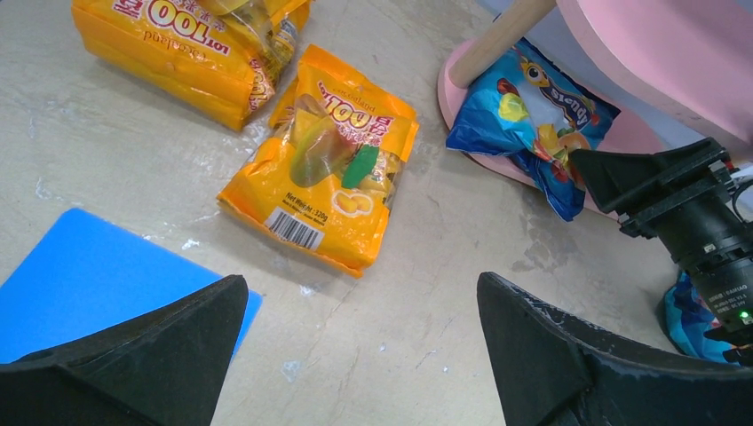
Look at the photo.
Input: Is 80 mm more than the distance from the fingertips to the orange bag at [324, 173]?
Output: No
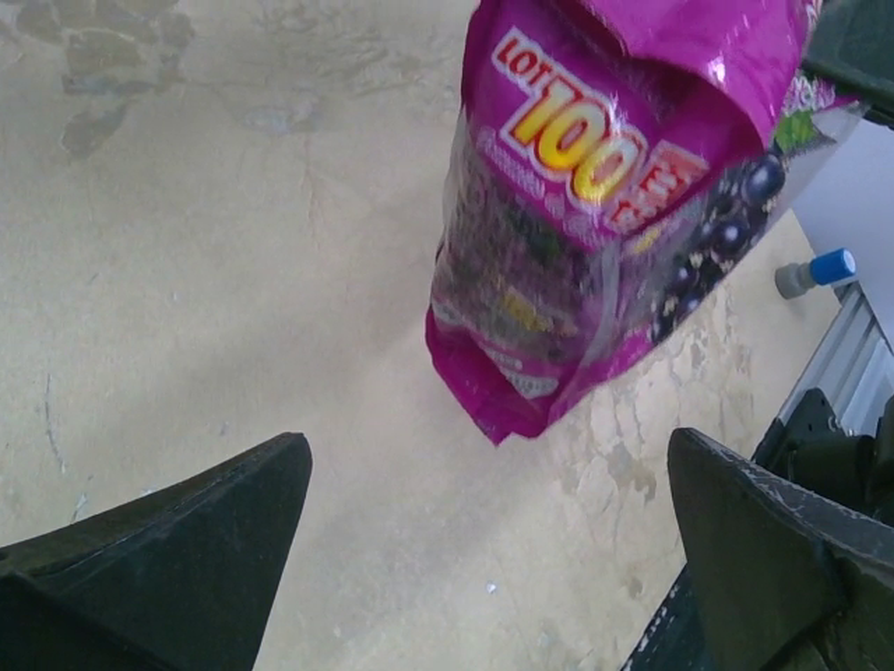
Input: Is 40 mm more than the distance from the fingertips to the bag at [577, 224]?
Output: No
